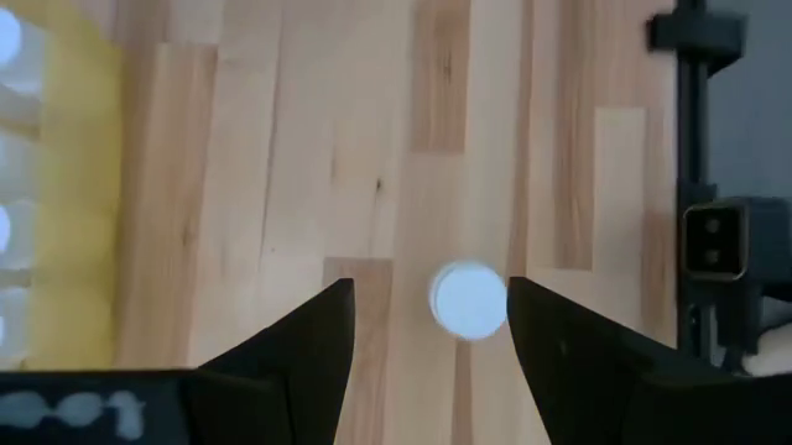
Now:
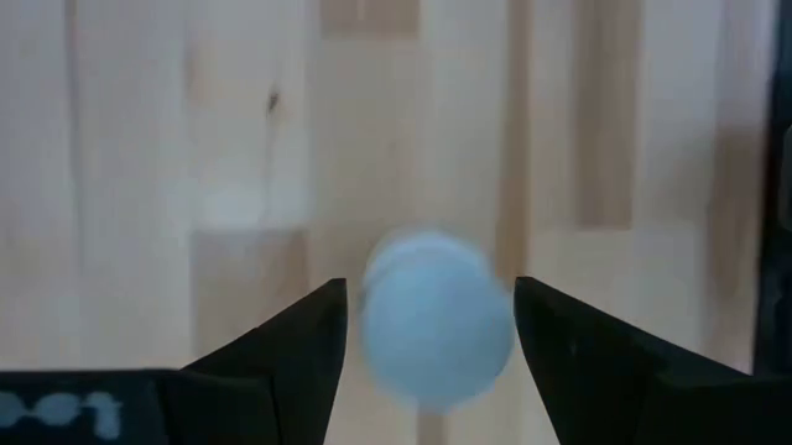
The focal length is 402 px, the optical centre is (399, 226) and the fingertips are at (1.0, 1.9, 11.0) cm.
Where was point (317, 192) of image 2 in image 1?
[400, 239]
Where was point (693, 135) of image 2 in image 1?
[629, 216]
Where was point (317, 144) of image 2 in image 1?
[402, 211]
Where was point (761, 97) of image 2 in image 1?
[672, 193]
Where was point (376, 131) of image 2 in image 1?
[437, 205]
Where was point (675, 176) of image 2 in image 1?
[619, 240]
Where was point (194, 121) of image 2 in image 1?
[334, 195]
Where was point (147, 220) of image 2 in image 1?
[300, 251]
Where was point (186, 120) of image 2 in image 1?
[329, 194]
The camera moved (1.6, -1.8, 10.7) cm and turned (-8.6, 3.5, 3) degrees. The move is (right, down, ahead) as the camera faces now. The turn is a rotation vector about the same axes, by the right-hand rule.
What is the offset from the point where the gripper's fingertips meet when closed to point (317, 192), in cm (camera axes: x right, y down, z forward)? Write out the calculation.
Match in image 1: (400, 239)
Lens distortion: small
Corrected for the turn = (400, 239) rotated by (8.6, -3.5, -3) degrees = (374, 179)
Shift in x = 374 - 317 = 57 px
Pixels from centre = 374 - 399 = -25 px
Depth = (focal length * move right - pixels from centre * move ahead) / shift = (402 * 1.6 - (-25) * 10.7) / 57 = (643.2 - (-267.5)) / 57 = 910.7 / 57 = 16.0 cm
Right of the camera = (x - centre x) * depth / focal length = (317 - 399) * 16.0 / 402 = -3.3 cm
Down from the camera = (y - centre y) * depth / focal length = (192 - 226) * 16.0 / 402 = -1.4 cm
Offset = (right, down, depth) - fingertips = (-3.3, -1.4, 16.0) - (1.0, 1.9, 11.0) = (-4.3, -3.3, 5.0) cm
Would closing now pinch that exact spot? no
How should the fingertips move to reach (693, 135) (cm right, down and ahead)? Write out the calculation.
Match in image 1: (629, 216)
Lens distortion: small
Corrected for the turn = (629, 216) rotated by (8.6, -3.5, -3) degrees = (599, 145)
Shift in x = 599 - 693 = -94 px
Pixels from centre = 599 - 399 = 200 px
Depth = (focal length * move right - pixels from centre * move ahead) / shift = (402 * 1.6 - 200 * 10.7) / (-94) = (643.2 - 2140) / (-94) = -1496.8 / (-94) = 15.9 cm
Right of the camera: about 11.8 cm
Down from the camera: about -3.7 cm
Offset = (right, down, depth) - fingertips = (11.8, -3.7, 15.9) - (1.0, 1.9, 11.0) = (10.8, -5.6, 4.9) cm
Would closing now pinch that exact spot? no
